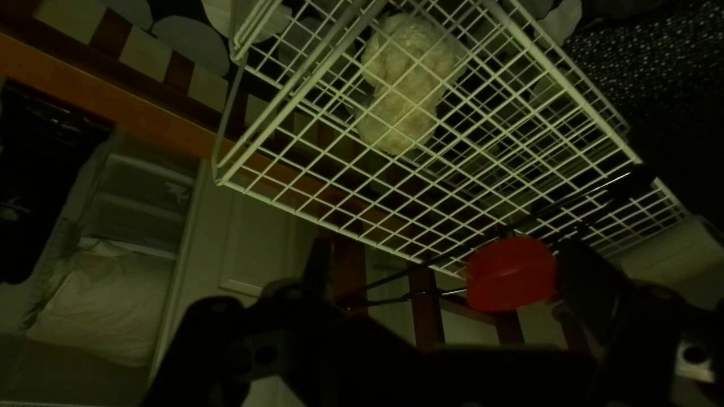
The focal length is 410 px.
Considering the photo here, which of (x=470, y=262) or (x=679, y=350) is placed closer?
(x=679, y=350)

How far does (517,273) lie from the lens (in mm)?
458

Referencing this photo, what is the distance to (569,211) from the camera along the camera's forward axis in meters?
0.473

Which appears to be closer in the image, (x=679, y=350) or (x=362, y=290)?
(x=679, y=350)

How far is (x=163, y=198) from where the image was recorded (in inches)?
64.81

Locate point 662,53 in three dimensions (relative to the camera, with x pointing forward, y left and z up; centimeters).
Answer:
(61.2, -43.8, 22.3)

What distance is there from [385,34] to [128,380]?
139.4 cm

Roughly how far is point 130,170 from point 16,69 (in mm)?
1243

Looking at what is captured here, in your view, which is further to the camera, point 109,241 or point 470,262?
point 109,241

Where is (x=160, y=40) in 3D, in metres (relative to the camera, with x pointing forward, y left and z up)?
(0.632, 0.310, 0.251)

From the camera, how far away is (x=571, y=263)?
0.148 metres

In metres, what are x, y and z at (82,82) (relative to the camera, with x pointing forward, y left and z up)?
(0.536, 0.364, 0.158)

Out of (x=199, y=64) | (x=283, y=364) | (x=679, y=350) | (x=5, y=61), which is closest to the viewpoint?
(x=679, y=350)

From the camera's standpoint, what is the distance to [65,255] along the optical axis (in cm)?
143.9

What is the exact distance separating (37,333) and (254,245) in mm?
705

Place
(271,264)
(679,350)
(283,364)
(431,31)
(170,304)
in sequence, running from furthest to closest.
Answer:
(271,264) → (170,304) → (431,31) → (283,364) → (679,350)

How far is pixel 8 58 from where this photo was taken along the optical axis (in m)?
0.506

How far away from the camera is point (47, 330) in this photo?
128.8 cm

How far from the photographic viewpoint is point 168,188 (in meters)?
1.681

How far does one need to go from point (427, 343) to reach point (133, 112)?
0.725 meters

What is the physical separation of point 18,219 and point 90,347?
49.3 centimetres

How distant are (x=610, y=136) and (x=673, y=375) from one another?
1.130 ft

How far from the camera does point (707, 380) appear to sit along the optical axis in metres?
0.113
